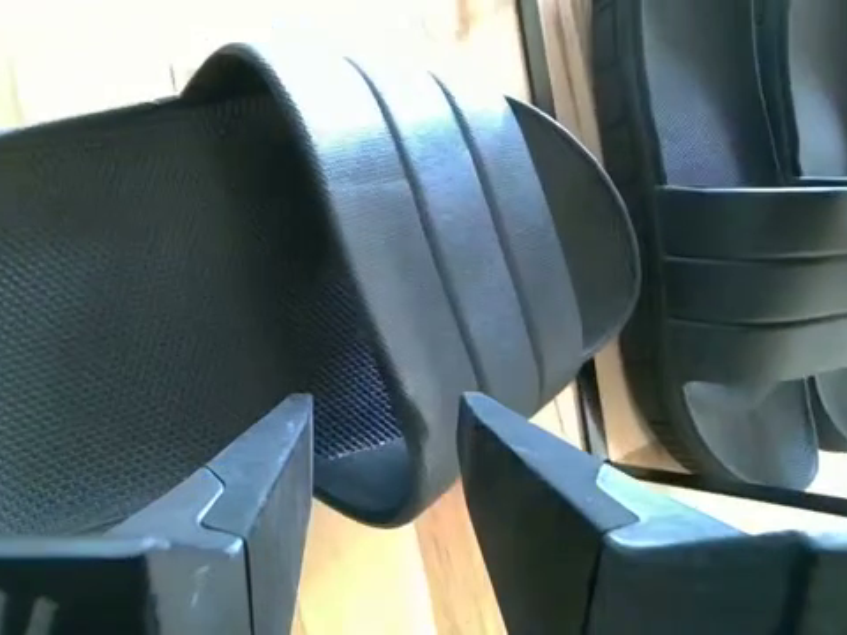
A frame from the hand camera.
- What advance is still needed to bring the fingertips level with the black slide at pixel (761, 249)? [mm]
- Looks like 109mm.
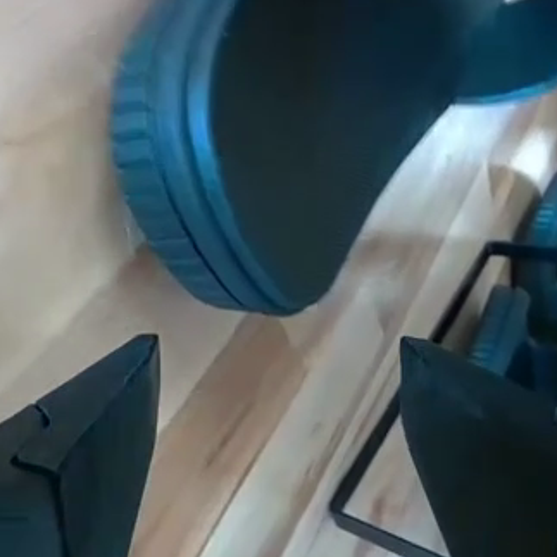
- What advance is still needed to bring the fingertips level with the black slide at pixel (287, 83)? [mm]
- Looks like 37mm.
